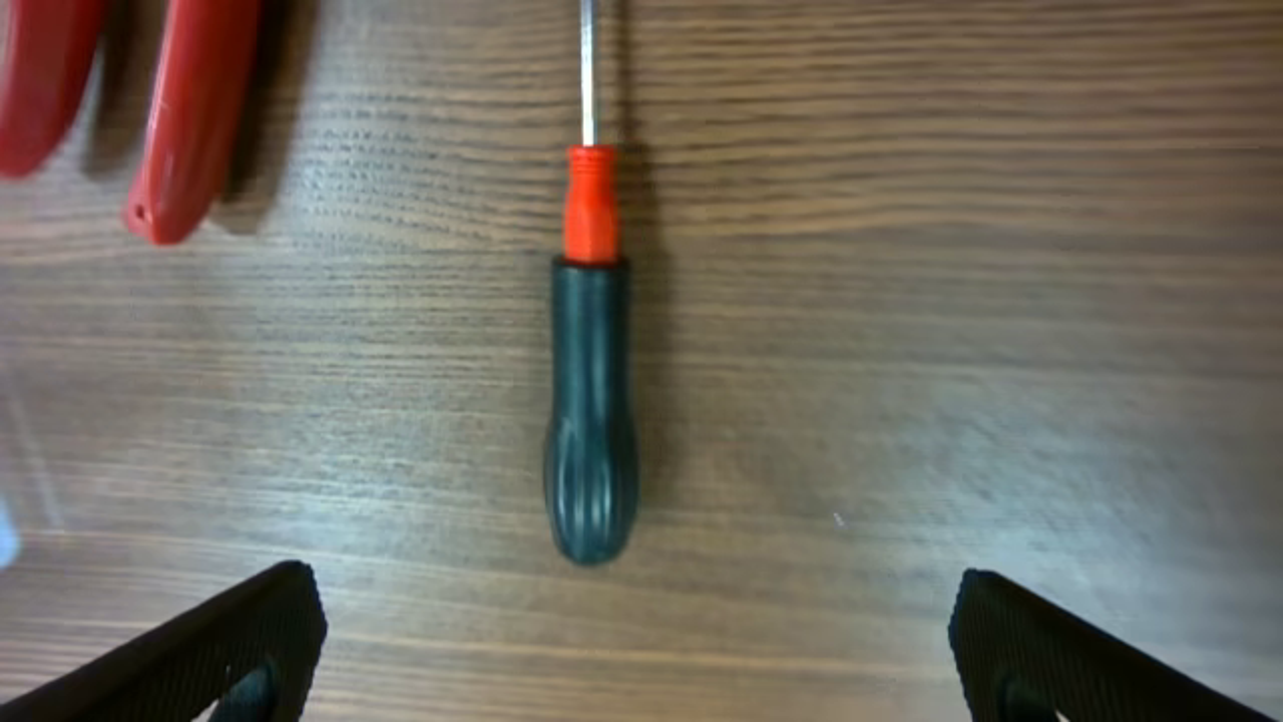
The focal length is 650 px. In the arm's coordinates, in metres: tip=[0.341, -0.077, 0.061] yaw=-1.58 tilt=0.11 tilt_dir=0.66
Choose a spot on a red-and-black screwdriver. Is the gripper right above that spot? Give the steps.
Red-and-black screwdriver: at (590, 464)
Spot straight below the gripper: (657, 403)
Offset right in the image ≈ -0.014 m
Offset up in the image ≈ -0.007 m
Image right, in the arm's axes = (cos(yaw), sin(yaw)) = (cos(-1.58), sin(-1.58)) = (-0.009, -1.000)
Image up, in the arm's axes = (-sin(yaw), cos(yaw)) = (1.000, -0.009)
Move = offset right × image right + offset up × image up = -0.014 × (-0.009, -1.000) + (-0.007) × (1.000, -0.009) = (-0.007, 0.014) m
Goal = tip + move = (0.341, -0.077) + (-0.007, 0.014) = (0.334, -0.063) m
Distance to move = √((-0.007)² + 0.014²) = 0.016 m
Lined up (within 0.02 m)? 0.016 < 0.02, so yes
